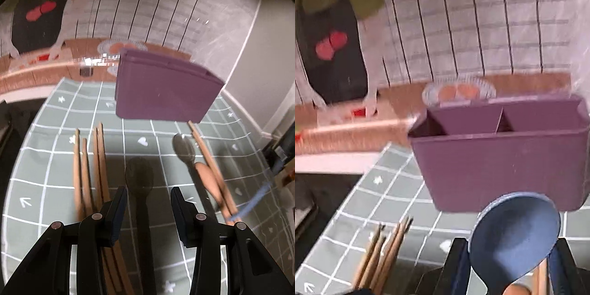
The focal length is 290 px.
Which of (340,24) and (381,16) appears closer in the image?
(381,16)

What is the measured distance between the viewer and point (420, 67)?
0.432m

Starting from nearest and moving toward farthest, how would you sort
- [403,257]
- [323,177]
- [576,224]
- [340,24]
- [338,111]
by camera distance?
[576,224] < [403,257] < [340,24] < [323,177] < [338,111]

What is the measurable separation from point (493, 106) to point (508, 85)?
74 mm

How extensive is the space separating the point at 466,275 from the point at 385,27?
40.5cm

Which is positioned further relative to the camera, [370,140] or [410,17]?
[370,140]

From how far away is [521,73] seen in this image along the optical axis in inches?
14.89

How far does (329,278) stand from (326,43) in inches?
15.09

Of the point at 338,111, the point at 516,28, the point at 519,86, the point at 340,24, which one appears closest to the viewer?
the point at 516,28

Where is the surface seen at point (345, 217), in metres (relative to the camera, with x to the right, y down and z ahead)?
(-0.138, 0.093, 0.382)

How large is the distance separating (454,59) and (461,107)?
95 millimetres

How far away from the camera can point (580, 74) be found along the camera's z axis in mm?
345

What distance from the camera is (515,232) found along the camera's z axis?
0.119 meters

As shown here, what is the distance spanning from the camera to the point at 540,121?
0.323m

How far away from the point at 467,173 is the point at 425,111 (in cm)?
9.9

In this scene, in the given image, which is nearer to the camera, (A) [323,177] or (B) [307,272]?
(B) [307,272]

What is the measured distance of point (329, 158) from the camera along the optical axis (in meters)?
0.575

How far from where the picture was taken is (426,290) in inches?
3.42

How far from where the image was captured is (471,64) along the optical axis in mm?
399

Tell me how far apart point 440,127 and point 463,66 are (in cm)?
10.5

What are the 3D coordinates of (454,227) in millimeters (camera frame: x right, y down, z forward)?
(11, 91, 322)

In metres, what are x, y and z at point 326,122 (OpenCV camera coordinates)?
(-0.244, -0.054, 0.572)

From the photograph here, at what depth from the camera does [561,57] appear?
1.129 feet
